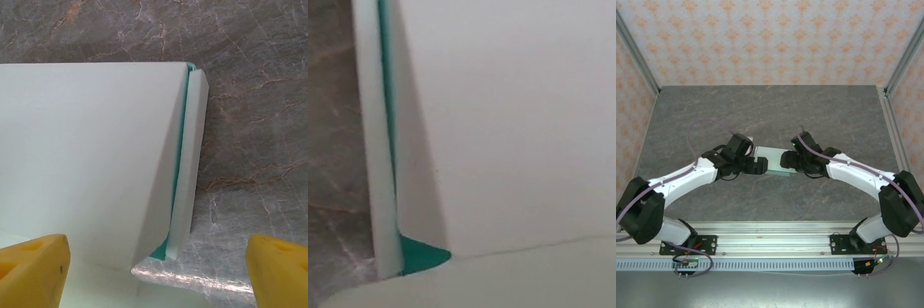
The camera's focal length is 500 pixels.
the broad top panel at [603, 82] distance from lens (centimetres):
13.5
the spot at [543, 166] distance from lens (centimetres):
11.8
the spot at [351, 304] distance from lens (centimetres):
9.7
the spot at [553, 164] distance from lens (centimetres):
11.9
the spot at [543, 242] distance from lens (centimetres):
10.9
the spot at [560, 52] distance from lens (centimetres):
13.7
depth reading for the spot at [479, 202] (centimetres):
11.1
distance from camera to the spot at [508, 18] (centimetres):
13.9
